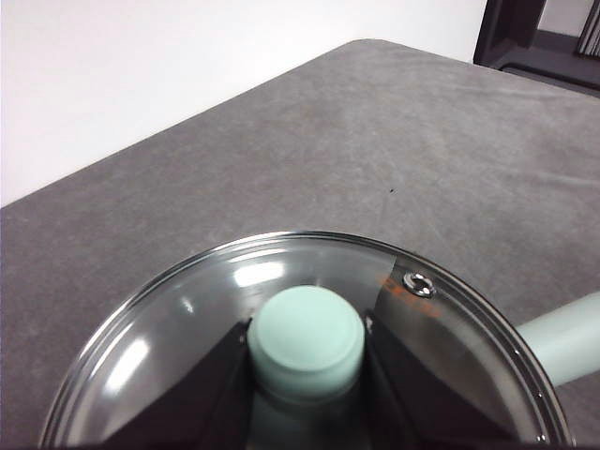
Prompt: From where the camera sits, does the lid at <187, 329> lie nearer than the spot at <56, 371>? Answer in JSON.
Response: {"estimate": true}

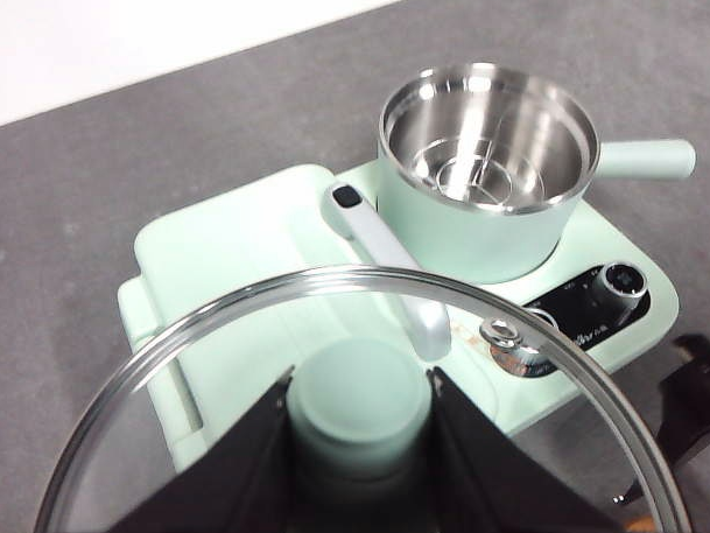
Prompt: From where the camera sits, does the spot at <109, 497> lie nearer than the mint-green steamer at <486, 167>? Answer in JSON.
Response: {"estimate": true}

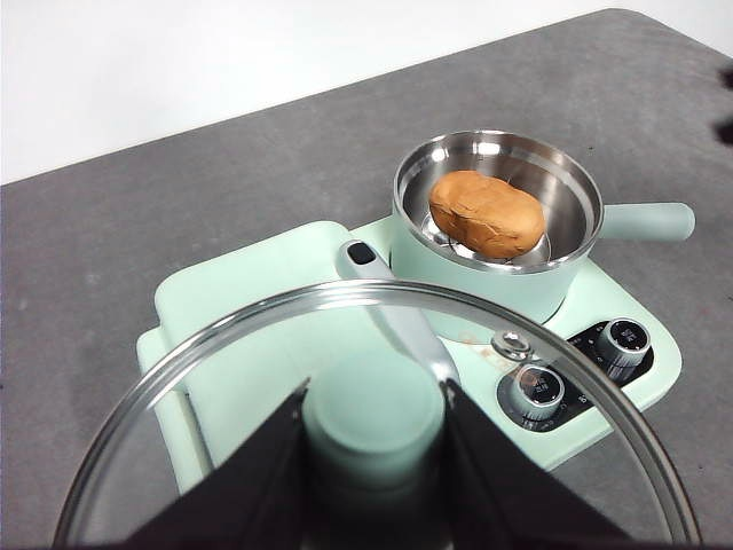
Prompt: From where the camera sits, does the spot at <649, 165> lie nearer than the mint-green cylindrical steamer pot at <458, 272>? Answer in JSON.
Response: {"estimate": false}

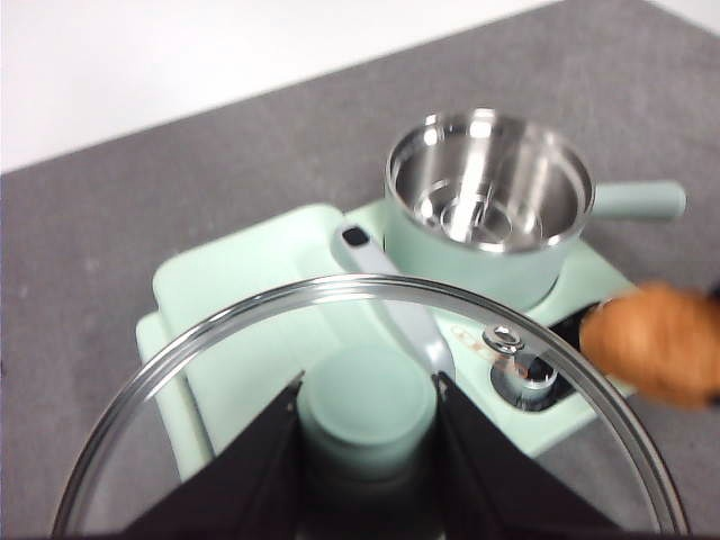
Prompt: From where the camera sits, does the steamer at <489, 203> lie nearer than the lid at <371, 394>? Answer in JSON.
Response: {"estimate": false}

